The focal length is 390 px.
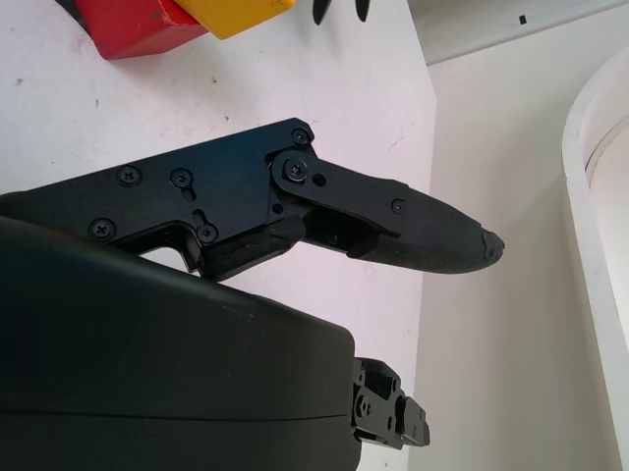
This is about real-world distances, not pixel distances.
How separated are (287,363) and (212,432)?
1.9 cm

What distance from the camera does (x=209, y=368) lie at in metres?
0.06

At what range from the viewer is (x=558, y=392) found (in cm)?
69.5

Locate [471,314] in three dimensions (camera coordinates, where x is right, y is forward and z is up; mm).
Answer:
(325, 843, -171)

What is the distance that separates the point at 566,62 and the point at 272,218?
52.98 inches

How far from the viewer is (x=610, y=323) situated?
558 millimetres

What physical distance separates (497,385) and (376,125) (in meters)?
0.56

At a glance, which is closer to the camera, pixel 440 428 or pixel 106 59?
pixel 106 59

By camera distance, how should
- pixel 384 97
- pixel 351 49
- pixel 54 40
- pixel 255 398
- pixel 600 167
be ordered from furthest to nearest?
pixel 600 167, pixel 384 97, pixel 351 49, pixel 54 40, pixel 255 398

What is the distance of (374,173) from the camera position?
53.0cm

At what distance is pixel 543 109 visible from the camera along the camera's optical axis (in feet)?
3.47

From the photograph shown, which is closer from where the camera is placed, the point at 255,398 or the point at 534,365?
the point at 255,398

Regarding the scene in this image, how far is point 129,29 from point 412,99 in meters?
0.65

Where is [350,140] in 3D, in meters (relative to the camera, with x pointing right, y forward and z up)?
(0.033, 0.463, 0.115)

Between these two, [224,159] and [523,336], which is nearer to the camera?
[224,159]

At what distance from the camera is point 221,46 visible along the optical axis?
271mm

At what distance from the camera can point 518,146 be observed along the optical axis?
103.1 cm

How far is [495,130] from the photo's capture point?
3.586ft

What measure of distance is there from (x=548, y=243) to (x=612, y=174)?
0.21m

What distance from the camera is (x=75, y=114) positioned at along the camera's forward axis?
6.92 inches

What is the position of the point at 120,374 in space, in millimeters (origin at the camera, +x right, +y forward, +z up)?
(-28, 53, -19)

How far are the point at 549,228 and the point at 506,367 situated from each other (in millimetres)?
338

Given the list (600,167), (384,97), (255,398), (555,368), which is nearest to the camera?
(255,398)
